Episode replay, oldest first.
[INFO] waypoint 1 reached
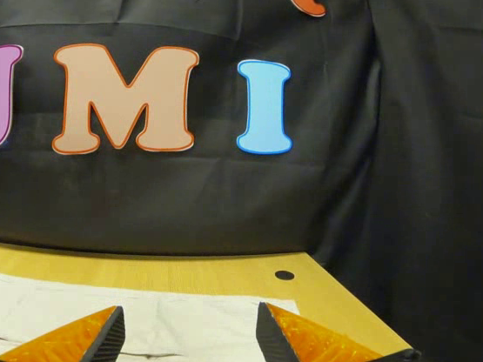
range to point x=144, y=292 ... 53.1 centimetres
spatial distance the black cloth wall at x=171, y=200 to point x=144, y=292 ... 26.8 centimetres
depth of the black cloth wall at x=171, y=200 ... 68.3 centimetres
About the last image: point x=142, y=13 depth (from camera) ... 56.7 centimetres
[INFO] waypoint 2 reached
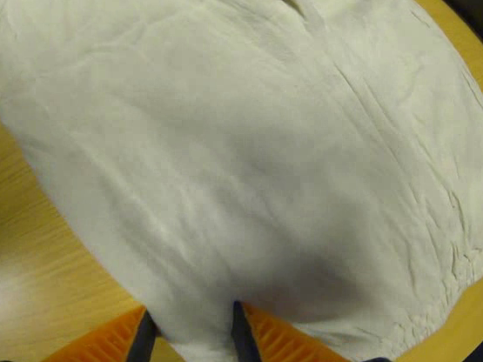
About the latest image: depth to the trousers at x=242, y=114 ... 14.6 centimetres
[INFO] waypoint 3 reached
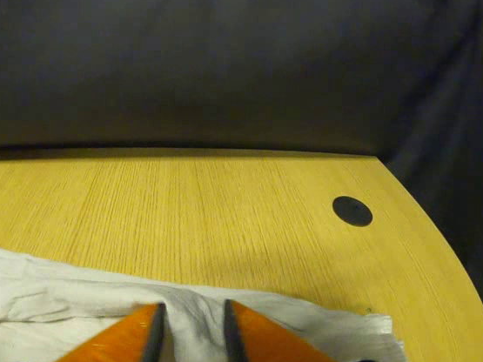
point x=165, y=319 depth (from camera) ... 13.2 centimetres
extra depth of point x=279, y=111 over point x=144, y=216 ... 8.2 centimetres
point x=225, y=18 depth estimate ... 24.3 centimetres
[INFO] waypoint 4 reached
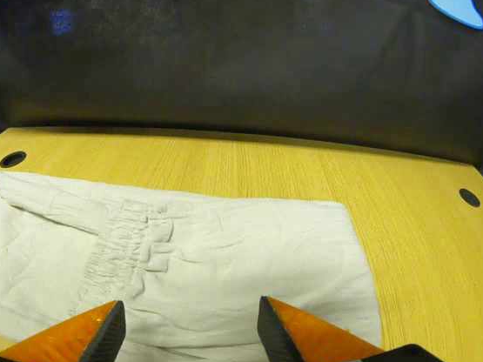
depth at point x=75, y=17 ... 28.0 centimetres
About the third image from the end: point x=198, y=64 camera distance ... 14.4 centimetres
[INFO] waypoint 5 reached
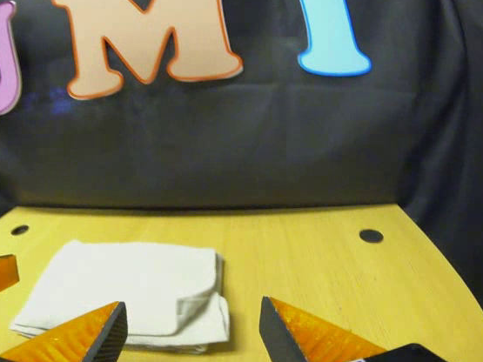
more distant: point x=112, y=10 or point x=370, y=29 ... point x=370, y=29
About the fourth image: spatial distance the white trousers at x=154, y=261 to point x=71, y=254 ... 9.0 centimetres
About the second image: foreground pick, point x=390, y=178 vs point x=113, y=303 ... point x=113, y=303
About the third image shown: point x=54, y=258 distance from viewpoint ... 19.1 centimetres
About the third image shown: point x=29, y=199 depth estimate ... 24.4 centimetres
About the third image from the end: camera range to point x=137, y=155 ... 34.9 centimetres
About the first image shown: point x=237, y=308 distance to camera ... 52.2 centimetres
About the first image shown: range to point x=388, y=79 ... 82.2 centimetres
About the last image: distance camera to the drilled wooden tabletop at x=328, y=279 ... 42.6 centimetres
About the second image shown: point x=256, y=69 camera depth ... 15.0 centimetres
